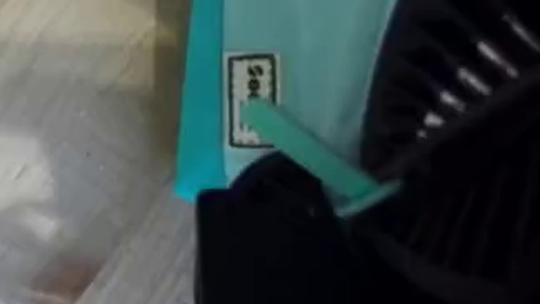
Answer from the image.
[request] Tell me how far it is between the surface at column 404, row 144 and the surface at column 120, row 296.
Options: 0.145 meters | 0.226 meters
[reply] 0.145 meters
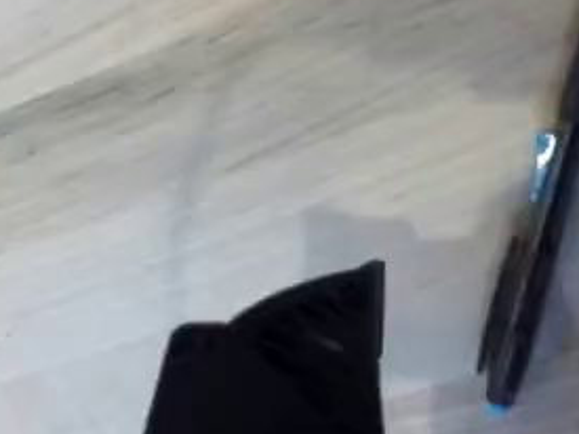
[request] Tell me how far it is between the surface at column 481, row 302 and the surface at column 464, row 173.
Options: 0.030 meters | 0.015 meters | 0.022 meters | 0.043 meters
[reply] 0.043 meters
